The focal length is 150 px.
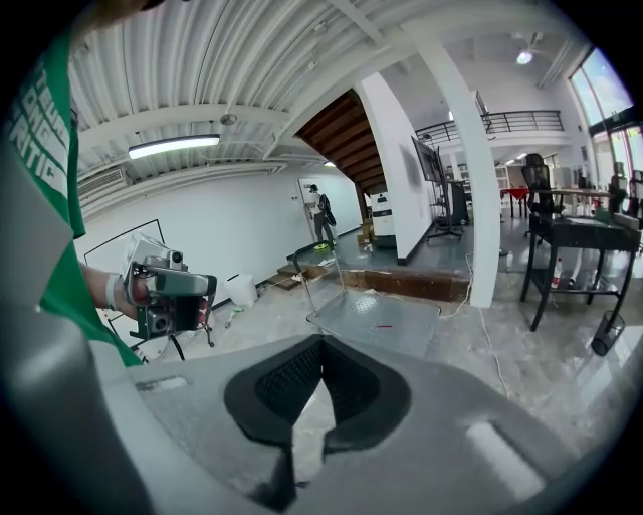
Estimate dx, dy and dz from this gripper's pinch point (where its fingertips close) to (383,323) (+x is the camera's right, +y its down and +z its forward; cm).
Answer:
(48.5, 45.1, 101.5)

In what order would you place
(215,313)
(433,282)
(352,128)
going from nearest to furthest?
1. (433,282)
2. (352,128)
3. (215,313)

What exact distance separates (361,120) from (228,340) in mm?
3742

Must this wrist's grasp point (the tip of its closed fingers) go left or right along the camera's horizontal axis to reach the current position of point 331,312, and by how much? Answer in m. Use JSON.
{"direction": "right", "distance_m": 0.082}

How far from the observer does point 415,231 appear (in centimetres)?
206.3

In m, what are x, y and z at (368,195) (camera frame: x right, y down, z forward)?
(1.168, -1.691, 3.712)

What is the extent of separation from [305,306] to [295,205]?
9.121 ft

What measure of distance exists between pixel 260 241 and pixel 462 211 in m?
4.70

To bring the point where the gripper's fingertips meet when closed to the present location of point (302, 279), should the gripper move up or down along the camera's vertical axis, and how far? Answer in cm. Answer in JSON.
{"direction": "down", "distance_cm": 11.8}

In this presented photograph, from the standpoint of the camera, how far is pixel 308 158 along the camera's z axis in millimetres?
3260

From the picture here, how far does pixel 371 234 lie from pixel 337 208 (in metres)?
1.93

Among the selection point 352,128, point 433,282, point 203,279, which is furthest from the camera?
point 352,128

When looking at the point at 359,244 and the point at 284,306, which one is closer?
the point at 284,306

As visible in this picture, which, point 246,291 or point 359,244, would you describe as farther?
point 359,244

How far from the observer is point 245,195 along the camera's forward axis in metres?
2.98

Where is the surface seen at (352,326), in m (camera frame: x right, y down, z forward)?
(0.239, 0.550, 1.198)

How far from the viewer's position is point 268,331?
1.67 meters

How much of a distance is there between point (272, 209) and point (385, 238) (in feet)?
8.52

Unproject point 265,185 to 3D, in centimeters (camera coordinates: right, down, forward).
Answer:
(-136.4, -176.8, 325.8)

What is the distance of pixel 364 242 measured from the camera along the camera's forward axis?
3.35 meters

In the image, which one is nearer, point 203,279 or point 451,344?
point 203,279

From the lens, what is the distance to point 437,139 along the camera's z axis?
4.26m

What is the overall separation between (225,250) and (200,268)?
1.965ft

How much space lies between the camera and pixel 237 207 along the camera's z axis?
2.89m

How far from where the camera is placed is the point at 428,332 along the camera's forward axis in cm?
88.4

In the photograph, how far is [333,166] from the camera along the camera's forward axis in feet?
14.84

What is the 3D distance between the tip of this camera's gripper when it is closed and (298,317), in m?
1.87
